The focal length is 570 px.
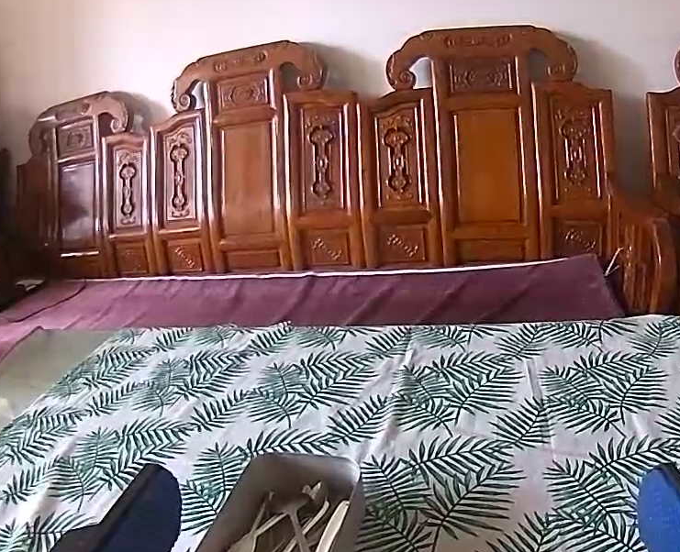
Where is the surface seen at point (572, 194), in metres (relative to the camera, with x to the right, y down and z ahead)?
(0.611, -0.224, 1.407)

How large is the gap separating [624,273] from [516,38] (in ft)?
2.290

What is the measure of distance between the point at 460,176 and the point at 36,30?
171.0cm

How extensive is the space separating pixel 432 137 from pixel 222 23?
76.6 centimetres

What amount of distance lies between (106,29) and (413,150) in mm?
1184

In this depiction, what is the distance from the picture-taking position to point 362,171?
1575 mm

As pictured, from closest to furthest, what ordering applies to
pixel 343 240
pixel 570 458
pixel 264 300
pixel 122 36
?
pixel 570 458 → pixel 264 300 → pixel 343 240 → pixel 122 36

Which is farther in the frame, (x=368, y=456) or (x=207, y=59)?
(x=207, y=59)

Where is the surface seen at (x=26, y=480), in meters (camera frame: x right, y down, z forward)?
(-0.434, 0.263, 0.646)

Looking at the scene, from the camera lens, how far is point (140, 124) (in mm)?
1822

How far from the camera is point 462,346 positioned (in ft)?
2.759

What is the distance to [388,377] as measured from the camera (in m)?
0.792

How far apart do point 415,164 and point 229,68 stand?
654 millimetres

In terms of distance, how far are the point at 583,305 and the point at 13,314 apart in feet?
5.525

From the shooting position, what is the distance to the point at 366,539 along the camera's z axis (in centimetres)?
50.3

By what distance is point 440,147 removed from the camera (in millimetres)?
1500

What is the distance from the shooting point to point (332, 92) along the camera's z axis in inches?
61.98

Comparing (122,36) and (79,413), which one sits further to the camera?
(122,36)

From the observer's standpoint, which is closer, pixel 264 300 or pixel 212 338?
pixel 212 338

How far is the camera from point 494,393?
70.6 cm

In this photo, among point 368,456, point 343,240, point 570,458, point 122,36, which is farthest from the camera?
point 122,36

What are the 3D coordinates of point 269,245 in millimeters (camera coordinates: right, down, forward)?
(-212, -92, 1687)

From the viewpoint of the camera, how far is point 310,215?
1.636 metres
